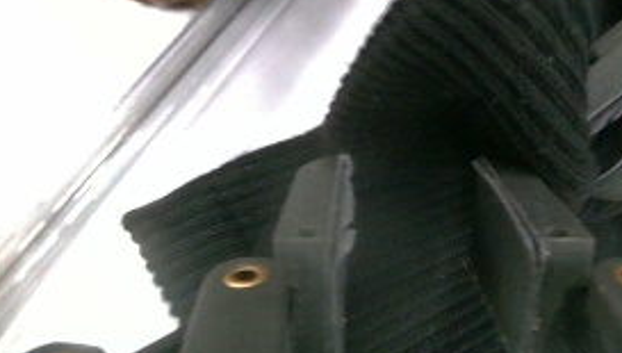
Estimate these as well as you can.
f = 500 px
(1) Quick one: depth of pixel 609,169 (inches)?
Solution: ~3.4 in.
(2) Quick one: depth of pixel 178,51 (inches)?
Solution: ~5.1 in.
(3) Quick one: depth of pixel 502,23 (inches)?
Solution: ~2.6 in.
(4) Quick one: depth of pixel 461,14 (inches)?
Solution: ~2.7 in.
(5) Quick one: depth of pixel 238,274 (inches)?
Solution: ~2.8 in.
(6) Quick one: depth of pixel 326,333 (inches)?
Solution: ~2.6 in.
(7) If I'm looking through this camera, how far away is pixel 219,112 (inches)?
Solution: ~5.0 in.
(8) How far would I have to move to get from pixel 502,23 to pixel 238,274 in a straight line (inches)?
Solution: ~2.0 in.
